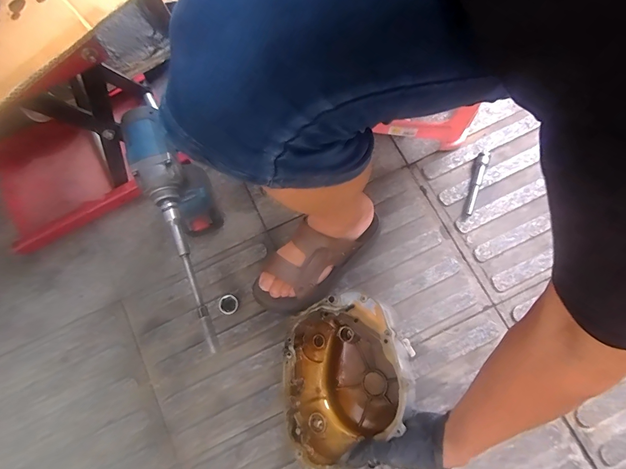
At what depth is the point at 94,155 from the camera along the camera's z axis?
2.251 ft

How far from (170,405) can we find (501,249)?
64.2 cm

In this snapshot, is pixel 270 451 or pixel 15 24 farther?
pixel 270 451

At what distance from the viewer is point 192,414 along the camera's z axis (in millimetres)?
597

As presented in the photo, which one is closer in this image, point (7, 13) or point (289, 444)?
point (7, 13)

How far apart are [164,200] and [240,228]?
23.2 cm

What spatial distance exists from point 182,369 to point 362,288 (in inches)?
13.71

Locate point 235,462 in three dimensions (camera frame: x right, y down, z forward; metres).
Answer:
(-0.128, 0.374, 0.584)

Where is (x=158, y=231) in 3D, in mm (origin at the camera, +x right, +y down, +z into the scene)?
(-297, -5, 673)

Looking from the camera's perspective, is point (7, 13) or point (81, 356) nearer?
point (7, 13)

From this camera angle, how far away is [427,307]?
2.131 feet

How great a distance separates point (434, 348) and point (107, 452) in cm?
57.7

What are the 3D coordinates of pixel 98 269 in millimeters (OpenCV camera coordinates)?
(-393, 65, 635)

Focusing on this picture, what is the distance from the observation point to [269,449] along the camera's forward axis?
587mm

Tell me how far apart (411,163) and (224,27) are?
1.880 ft

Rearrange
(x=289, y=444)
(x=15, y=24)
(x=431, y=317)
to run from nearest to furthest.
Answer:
(x=15, y=24), (x=289, y=444), (x=431, y=317)

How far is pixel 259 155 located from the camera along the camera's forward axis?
23.3cm

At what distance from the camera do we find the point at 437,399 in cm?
61.4

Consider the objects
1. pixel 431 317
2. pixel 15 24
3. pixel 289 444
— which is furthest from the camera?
pixel 431 317

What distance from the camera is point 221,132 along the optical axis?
0.701 ft

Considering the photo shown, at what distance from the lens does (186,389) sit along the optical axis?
23.82 inches

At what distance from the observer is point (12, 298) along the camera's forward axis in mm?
620

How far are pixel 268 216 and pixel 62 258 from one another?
393 millimetres
